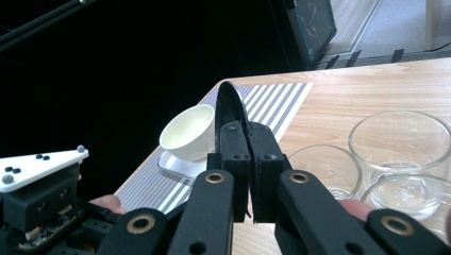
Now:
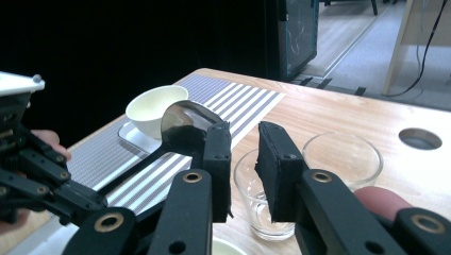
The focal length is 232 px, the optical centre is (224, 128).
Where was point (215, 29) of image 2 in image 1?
[226, 37]
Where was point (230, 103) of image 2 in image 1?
[258, 107]
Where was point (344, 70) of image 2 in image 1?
[372, 38]
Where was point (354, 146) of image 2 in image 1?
[410, 122]
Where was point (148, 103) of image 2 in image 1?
[178, 129]
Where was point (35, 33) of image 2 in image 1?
[72, 91]
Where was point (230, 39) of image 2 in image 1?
[243, 43]
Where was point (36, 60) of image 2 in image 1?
[77, 113]
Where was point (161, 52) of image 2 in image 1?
[181, 75]
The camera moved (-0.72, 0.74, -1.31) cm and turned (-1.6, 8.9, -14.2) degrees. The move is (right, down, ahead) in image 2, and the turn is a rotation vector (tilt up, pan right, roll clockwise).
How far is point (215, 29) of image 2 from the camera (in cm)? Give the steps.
In image 1: (226, 37)
Lens distortion: small
Corrected for the turn = (226, 37) rotated by (1.6, -8.9, 14.2) degrees = (213, 28)
Parallax in x = 213 - 215 = -2 px, too small to triangulate
Estimated depth ~ 138.7 cm
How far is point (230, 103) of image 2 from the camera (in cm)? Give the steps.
In image 1: (258, 107)
Lens distortion: small
Corrected for the turn = (258, 107) rotated by (1.6, -8.9, 14.2) degrees = (227, 105)
Parallax in x = 227 - 230 = -3 px, too small to triangulate
Estimated depth ~ 51.2 cm
